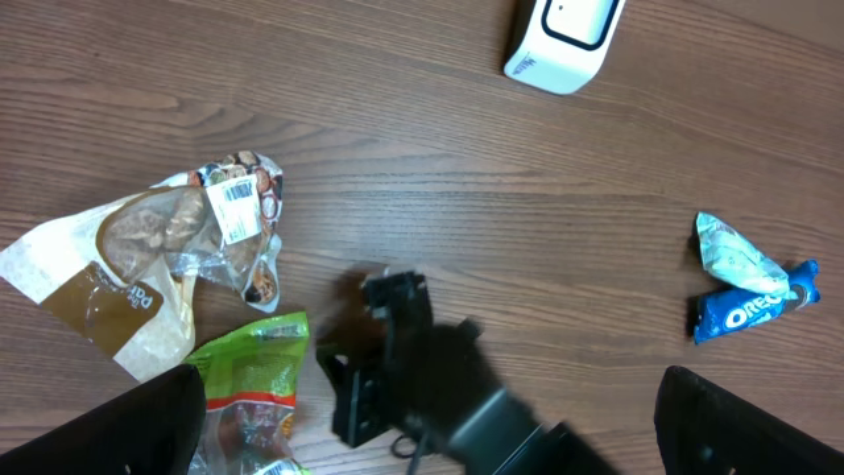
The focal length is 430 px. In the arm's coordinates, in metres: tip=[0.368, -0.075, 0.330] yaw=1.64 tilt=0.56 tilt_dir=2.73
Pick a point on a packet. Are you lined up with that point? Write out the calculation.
Packet: pixel (172, 242)
Where the gripper would land: (326, 284)
Gap right in the picture ~ -0.124 m
Gap up in the picture ~ 0.038 m
Picture right, in the arm's axes = (cos(yaw), sin(yaw)) = (cos(1.64), sin(1.64)) = (-0.069, 0.998)
Picture up, in the arm's axes = (-sin(yaw), cos(yaw)) = (-0.998, -0.069)
Move = gap right * picture right + gap up * picture up = -0.124 * (-0.069, 0.998) + 0.038 * (-0.998, -0.069) = (-0.029, -0.126) m
Goal = tip + move = (0.368, -0.075) + (-0.029, -0.126) = (0.339, -0.201) m
Length of the move = sqrt((-0.029)**2 + (-0.126)**2) = 0.129 m
Lined up (within 0.02 m)? 0.129 >= 0.02, so no
